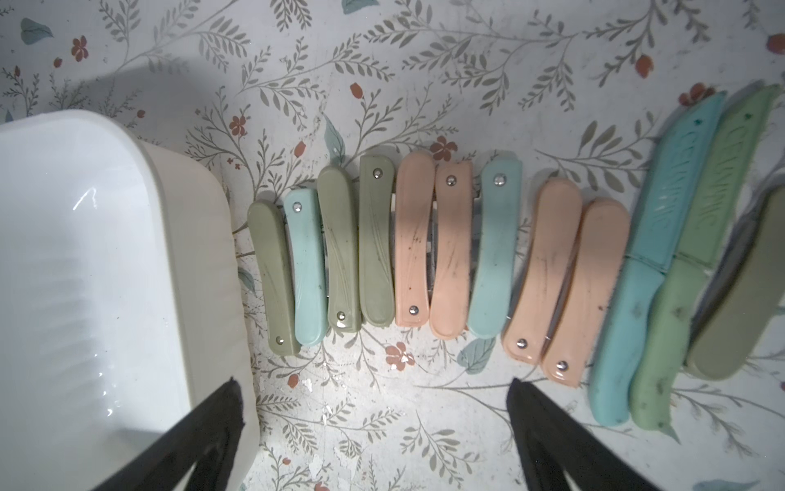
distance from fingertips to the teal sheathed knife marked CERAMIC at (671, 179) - 18 centimeters
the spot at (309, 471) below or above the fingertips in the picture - below
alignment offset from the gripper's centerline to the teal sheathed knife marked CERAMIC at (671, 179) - right by 15 centimeters / up by 5 centimeters
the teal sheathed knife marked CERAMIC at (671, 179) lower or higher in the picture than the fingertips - higher
